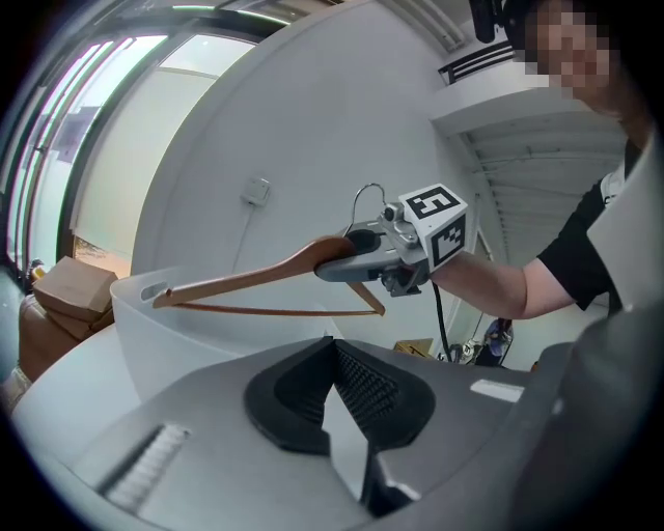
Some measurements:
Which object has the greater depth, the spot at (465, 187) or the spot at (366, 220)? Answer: The spot at (465, 187).
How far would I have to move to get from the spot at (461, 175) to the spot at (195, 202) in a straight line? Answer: 2.032m.
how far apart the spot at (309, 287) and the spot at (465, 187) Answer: 1.837m.
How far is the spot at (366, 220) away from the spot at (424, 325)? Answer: 1.053m.
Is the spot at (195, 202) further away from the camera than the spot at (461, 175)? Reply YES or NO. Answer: NO.
